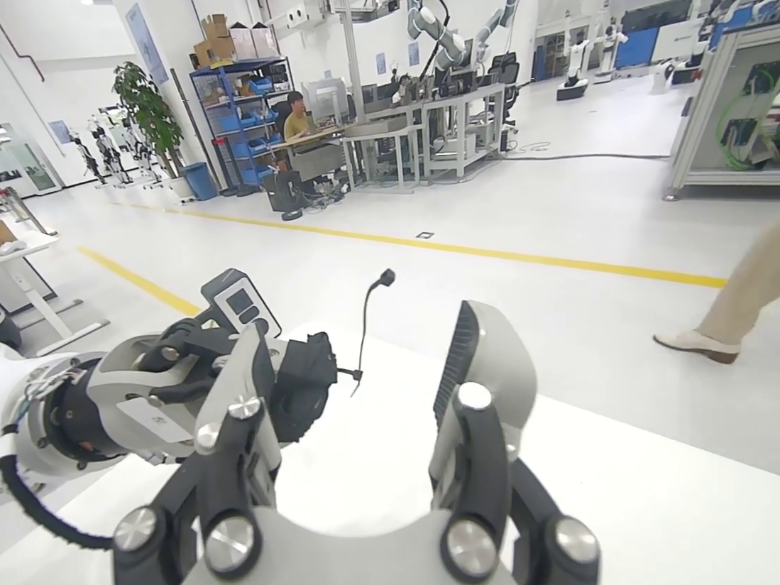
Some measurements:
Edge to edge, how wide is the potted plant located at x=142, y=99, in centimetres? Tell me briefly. The potted plant located at x=142, y=99 is approximately 56cm in width.
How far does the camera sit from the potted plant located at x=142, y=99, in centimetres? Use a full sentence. The scene depth at the potted plant located at x=142, y=99 is 448cm.
